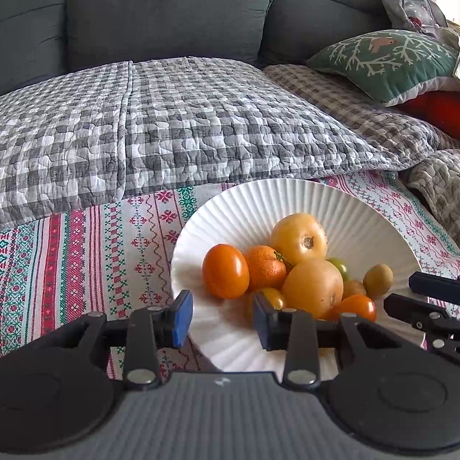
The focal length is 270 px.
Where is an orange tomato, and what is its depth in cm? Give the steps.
Location: (225, 269)
Endpoints: (225, 244), (225, 298)
Span in pixels = 298 - 244 = 54 px
Actual span ~ 3.7 cm
Distance from the camera = focal length * actual span / span in pixels = 270 * 3.7 / 54 = 18.5 cm
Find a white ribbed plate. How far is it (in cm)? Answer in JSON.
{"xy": [241, 216], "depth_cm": 24.4}
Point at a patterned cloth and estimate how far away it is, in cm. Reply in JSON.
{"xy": [11, 285], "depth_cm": 20.1}
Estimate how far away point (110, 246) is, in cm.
24.3
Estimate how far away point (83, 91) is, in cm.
41.1
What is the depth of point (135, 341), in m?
0.077
